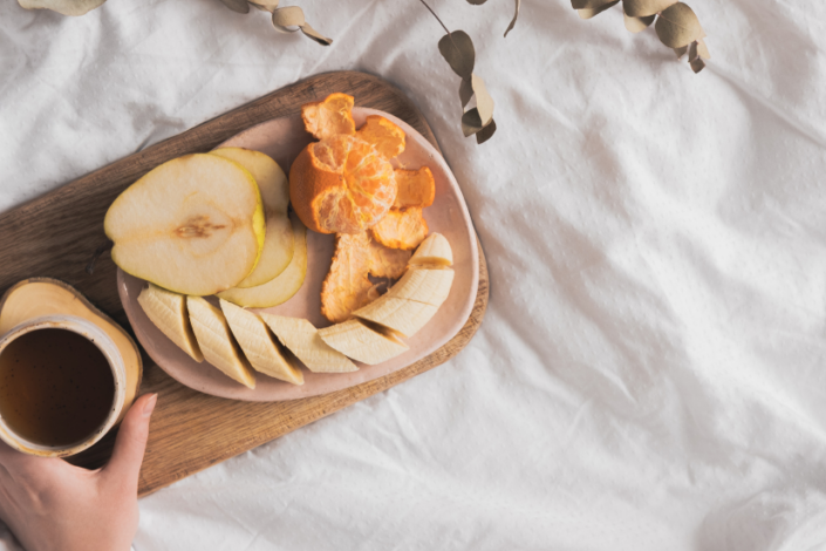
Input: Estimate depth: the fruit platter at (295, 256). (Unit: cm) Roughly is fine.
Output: 50 cm.
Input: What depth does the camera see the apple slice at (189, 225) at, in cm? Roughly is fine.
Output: 48 cm.
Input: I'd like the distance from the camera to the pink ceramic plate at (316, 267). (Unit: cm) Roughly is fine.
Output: 52 cm.
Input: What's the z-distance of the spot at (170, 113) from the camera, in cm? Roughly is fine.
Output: 51 cm.
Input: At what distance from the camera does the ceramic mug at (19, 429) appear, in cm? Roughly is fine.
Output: 46 cm.
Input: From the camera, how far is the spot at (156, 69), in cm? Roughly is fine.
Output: 51 cm.
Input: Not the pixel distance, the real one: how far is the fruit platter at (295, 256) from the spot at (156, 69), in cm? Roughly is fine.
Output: 13 cm.
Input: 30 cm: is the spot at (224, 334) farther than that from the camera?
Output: Yep.
